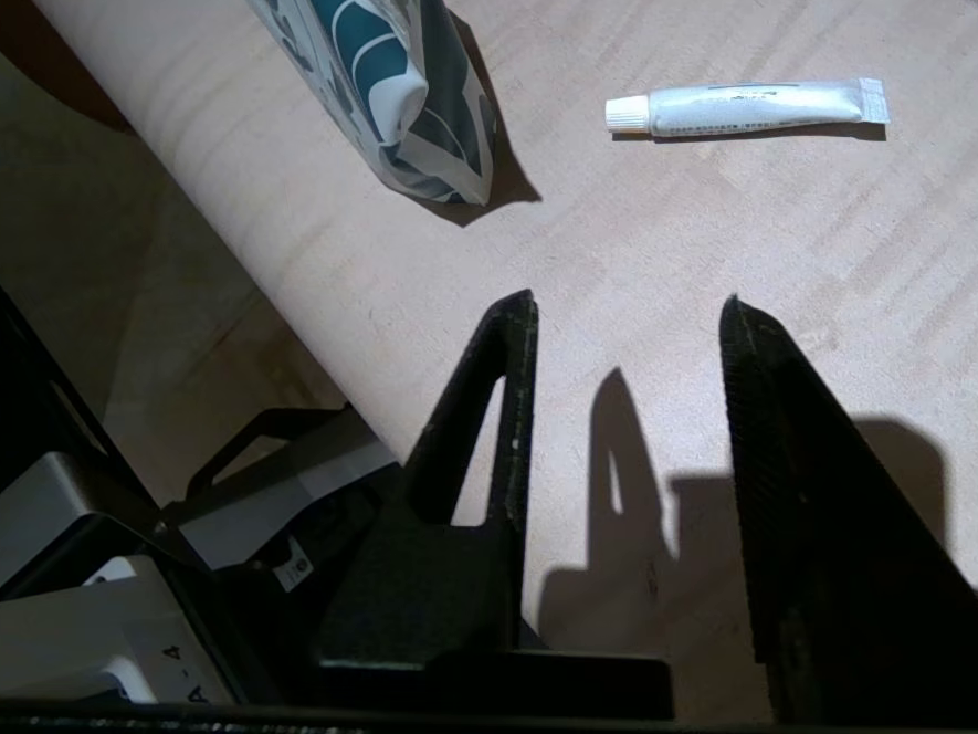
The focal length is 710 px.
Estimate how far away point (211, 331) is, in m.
1.18
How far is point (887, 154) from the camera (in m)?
0.19
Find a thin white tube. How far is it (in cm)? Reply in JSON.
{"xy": [744, 108], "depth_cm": 19.2}
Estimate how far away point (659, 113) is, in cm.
19.7
